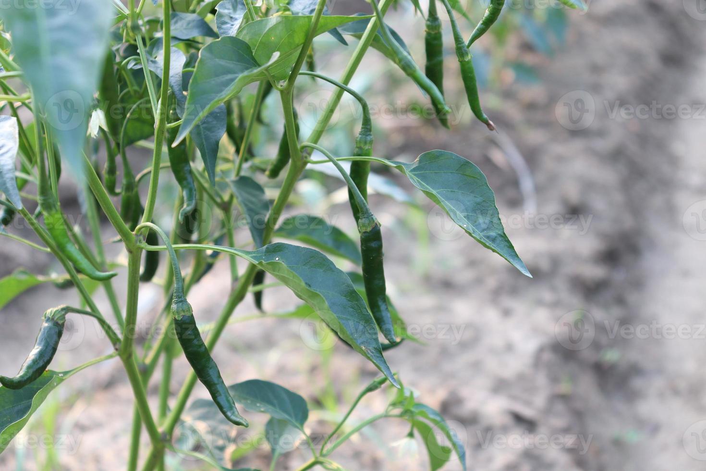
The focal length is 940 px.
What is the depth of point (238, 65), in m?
0.39
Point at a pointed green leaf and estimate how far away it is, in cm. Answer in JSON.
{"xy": [323, 294], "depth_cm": 41.3}
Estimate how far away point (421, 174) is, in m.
0.45
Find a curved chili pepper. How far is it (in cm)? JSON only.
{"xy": [195, 341], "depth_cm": 42.2}
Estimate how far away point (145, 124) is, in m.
0.47
